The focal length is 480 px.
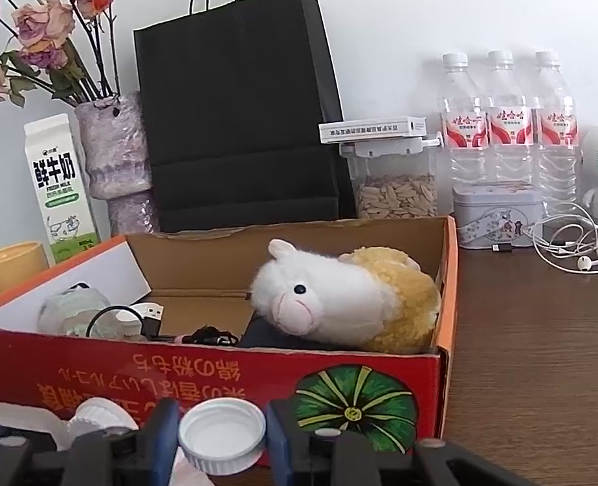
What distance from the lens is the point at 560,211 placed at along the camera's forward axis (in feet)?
1.836

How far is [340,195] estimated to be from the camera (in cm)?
58.4

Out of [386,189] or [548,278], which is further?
[386,189]

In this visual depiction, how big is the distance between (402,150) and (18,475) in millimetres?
506

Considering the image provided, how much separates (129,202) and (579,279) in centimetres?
58.9

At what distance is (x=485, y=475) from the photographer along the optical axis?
75mm

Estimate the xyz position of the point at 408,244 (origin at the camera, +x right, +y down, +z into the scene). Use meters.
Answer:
(0.091, 0.000, 0.397)

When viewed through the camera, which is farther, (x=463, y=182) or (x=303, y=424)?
(x=463, y=182)

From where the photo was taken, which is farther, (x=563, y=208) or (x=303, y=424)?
(x=563, y=208)

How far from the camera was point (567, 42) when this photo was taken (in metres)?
0.543

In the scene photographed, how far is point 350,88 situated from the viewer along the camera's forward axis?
650 mm

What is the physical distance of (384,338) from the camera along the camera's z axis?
0.285 meters

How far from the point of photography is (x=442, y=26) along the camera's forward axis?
23.19 inches

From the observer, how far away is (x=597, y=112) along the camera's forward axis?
21.88 inches

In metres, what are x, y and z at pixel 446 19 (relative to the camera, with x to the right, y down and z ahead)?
(0.208, -0.304, 0.585)

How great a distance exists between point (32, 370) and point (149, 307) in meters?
0.157

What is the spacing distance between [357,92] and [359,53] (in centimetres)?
5.6

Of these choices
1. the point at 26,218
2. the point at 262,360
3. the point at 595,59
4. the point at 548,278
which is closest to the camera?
the point at 262,360

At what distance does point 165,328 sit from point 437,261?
0.793 ft

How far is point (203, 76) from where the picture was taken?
1.935ft

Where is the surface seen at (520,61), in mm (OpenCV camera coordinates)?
(298, -242, 557)

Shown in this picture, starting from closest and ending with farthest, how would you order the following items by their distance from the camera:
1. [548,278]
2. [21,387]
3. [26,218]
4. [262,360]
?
[262,360] → [21,387] → [548,278] → [26,218]

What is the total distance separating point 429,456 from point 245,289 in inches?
15.08
